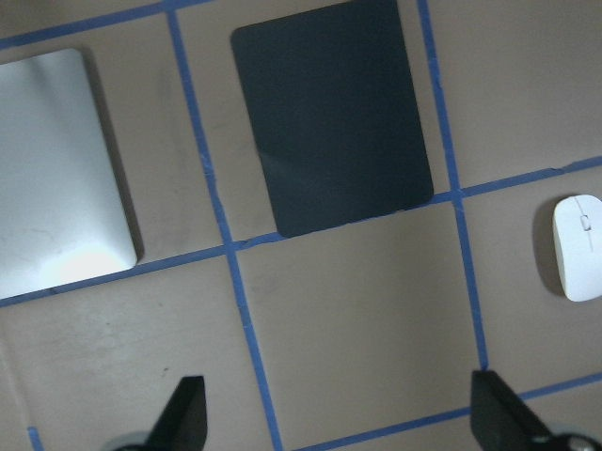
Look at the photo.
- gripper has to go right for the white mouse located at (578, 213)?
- yes
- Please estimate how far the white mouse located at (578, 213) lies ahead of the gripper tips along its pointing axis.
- Around 0.297 m to go.
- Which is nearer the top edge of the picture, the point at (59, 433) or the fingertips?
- The fingertips are nearer the top of the picture than the point at (59, 433).
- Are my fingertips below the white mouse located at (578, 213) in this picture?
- Yes.
